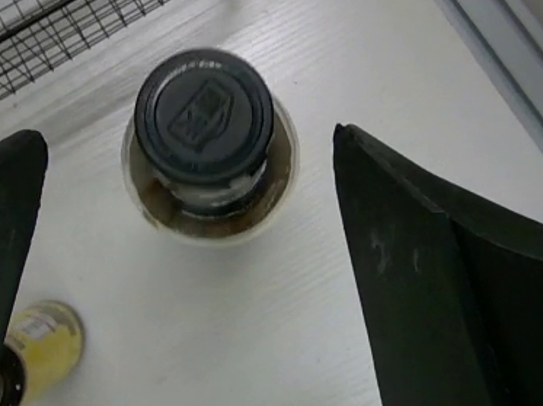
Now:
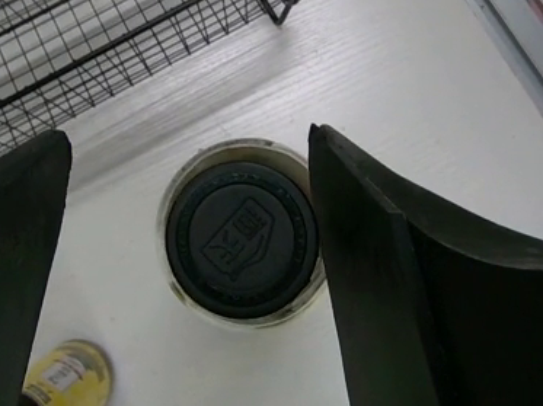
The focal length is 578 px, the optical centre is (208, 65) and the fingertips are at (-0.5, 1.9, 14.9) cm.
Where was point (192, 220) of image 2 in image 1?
[157, 104]
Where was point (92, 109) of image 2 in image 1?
[50, 74]
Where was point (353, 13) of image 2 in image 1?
out of view
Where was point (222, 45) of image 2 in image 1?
[175, 9]
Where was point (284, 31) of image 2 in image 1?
out of view
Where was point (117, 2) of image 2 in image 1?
out of view
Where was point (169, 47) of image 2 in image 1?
[124, 6]
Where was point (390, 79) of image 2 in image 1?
[338, 34]
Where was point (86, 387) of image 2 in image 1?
[59, 340]
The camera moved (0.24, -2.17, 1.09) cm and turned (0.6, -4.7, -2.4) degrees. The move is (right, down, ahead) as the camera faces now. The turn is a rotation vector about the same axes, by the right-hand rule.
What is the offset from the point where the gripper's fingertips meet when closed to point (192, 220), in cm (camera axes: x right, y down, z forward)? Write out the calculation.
Match in image 1: (157, 104)
Lens distortion: small
With the camera's turn undone = (157, 104) rotated by (-0.6, 4.7, 2.4) degrees = (203, 109)
Parallax in y = 109 - 220 = -111 px
Pixels from centre = 109 - 65 = 44 px
Depth = (focal length · move down - pixels from centre · move ahead) / parallax = (578 · (-2.17) - 44 · 1.09) / (-111) = (-1254.26 - 47.96) / (-111) = -1302.22 / (-111) = 11.7 cm
Right of the camera = (x - centre x) · depth / focal length = (192 - 208) · 11.7 / 578 = -0.3 cm
Down from the camera = (y - centre y) · depth / focal length = (220 - 65) · 11.7 / 578 = 3.1 cm
From the fingertips = (right, down, depth) - fingertips = (-0.3, 3.1, 11.7) - (-0.5, 1.9, 14.9) = (0.2, 1.2, -3.2) cm
Is that point where the fingertips would close? maybe
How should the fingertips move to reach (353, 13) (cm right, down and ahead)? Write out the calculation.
Match in image 1: out of view, so can't triangulate
Depth by eye ≈ 38.1 cm
Right of the camera = (x - centre x) · depth / focal length = (353 - 208) · 38.1 / 578 = 9.6 cm
Down from the camera = (y - centre y) · depth / focal length = (13 - 65) · 38.1 / 578 = -3.4 cm
From the fingertips = (right, down, depth) - fingertips = (9.6, -3.4, 38.1) - (-0.5, 1.9, 14.9) = (10.1, -5.3, 23.2) cm
Is that point where the fingertips would close? no
